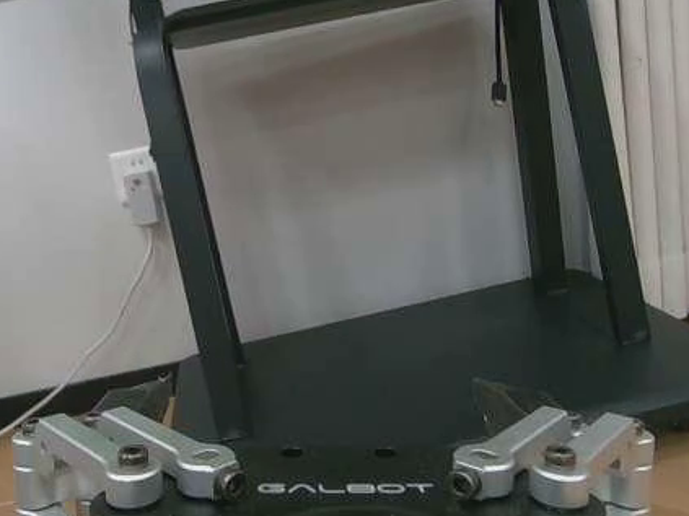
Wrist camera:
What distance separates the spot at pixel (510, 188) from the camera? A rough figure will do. About 112 centimeters.
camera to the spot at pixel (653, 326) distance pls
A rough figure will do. About 89 centimeters.
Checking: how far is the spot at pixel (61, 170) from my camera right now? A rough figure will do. About 100 centimeters.
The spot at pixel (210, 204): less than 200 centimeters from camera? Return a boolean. True
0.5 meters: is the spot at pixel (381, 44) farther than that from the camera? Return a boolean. True
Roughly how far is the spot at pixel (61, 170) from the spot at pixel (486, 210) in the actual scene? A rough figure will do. About 71 centimeters.
